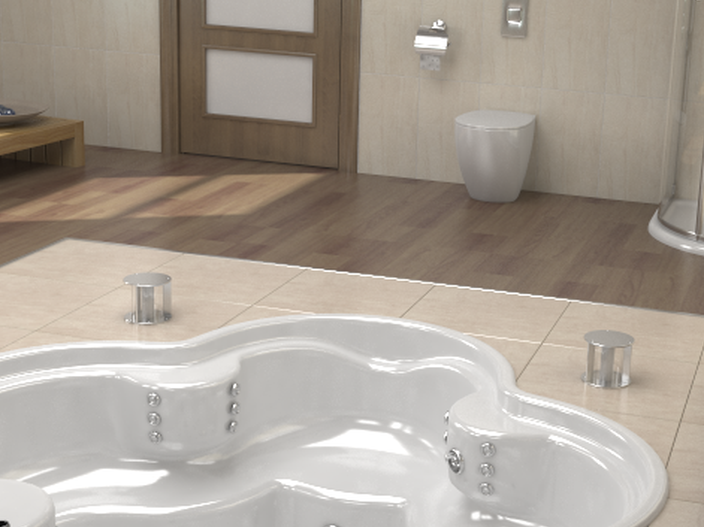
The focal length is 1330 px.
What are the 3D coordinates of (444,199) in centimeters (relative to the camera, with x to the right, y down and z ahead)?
(43, -30, 614)

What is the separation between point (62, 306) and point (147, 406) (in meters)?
0.66

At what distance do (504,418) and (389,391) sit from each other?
692 millimetres

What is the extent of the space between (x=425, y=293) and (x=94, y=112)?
9.81ft

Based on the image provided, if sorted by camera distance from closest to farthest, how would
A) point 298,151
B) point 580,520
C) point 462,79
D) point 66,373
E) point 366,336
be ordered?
point 580,520, point 66,373, point 366,336, point 462,79, point 298,151

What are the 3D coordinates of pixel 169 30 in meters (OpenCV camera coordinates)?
(-0.91, -1.17, 6.80)

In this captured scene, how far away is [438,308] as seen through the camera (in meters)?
4.54

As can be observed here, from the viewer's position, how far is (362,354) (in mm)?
4385

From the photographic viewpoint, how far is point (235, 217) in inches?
225

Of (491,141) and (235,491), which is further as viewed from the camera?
(491,141)

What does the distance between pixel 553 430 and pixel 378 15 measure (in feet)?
10.7

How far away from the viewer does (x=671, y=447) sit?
3.42 metres

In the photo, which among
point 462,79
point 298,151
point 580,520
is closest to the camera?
point 580,520

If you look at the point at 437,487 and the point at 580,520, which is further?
the point at 437,487

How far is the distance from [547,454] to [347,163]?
10.6 feet

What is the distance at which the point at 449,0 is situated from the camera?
20.6 ft

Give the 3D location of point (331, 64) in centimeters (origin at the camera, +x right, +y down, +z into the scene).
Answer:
(-10, -98, 657)

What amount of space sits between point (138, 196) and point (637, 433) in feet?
10.3

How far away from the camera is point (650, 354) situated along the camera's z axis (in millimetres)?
4118

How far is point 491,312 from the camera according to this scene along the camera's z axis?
14.8ft

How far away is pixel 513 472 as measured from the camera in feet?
11.9

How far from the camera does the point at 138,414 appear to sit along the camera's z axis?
4005 millimetres
